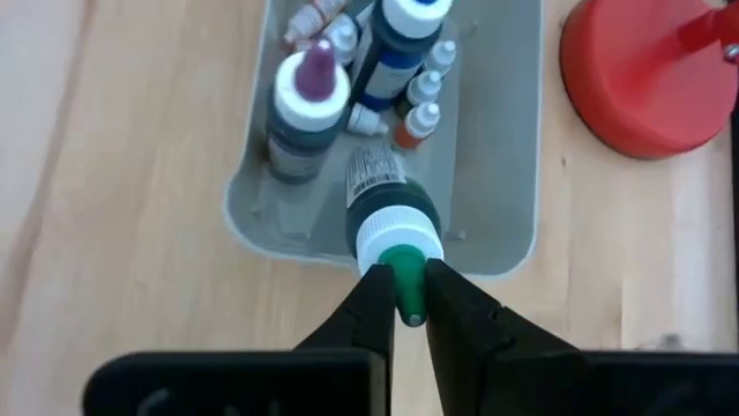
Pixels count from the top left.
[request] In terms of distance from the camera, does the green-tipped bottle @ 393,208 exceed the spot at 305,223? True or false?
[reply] False.
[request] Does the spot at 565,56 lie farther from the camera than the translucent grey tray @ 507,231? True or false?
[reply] True.
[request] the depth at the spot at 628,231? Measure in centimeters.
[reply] 28.2
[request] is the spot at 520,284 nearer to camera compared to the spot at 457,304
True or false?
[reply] False.
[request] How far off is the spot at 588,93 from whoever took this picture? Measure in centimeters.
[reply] 27.1
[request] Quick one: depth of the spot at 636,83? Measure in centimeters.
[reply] 26.8
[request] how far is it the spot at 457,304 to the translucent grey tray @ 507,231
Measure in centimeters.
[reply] 13.0
